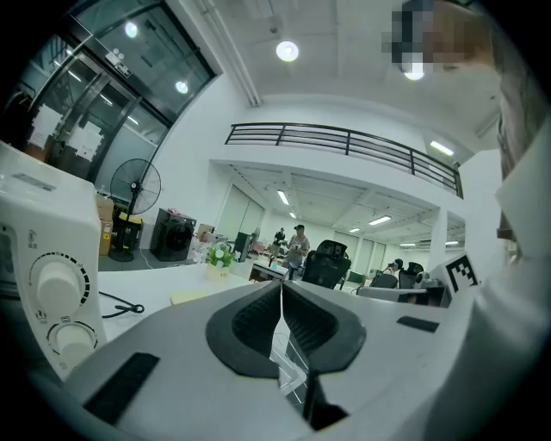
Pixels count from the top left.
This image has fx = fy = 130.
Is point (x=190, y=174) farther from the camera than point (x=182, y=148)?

yes

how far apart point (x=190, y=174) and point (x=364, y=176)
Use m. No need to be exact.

Point (x=190, y=174) and point (x=364, y=176) sit about 3.5 m from each other.

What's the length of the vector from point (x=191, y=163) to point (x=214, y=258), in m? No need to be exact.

From point (x=191, y=163) to point (x=214, y=258) it is 2.9 m.

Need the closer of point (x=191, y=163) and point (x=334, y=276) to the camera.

In the depth comparison of point (x=191, y=163) and point (x=334, y=276), the closer one is point (x=334, y=276).

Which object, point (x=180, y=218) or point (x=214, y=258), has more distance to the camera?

Of the pair point (x=180, y=218) and point (x=214, y=258), the one farther out is point (x=180, y=218).

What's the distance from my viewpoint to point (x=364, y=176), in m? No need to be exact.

Along the camera's viewing axis, point (x=364, y=176) is 2.0 m out.

